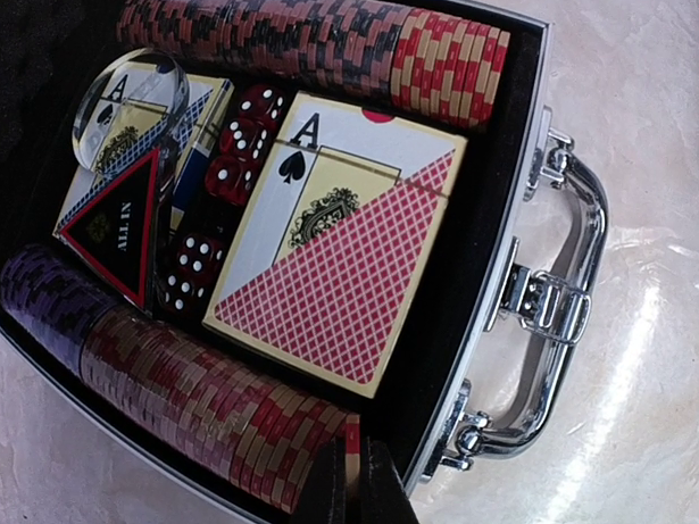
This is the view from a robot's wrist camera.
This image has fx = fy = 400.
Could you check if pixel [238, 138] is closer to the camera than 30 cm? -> yes
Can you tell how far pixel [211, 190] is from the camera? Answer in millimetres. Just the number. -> 146
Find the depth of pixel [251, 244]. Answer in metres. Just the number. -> 0.133
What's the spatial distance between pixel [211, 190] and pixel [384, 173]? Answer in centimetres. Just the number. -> 6.7
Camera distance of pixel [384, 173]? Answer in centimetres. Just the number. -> 12.8
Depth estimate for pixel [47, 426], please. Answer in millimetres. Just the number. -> 169
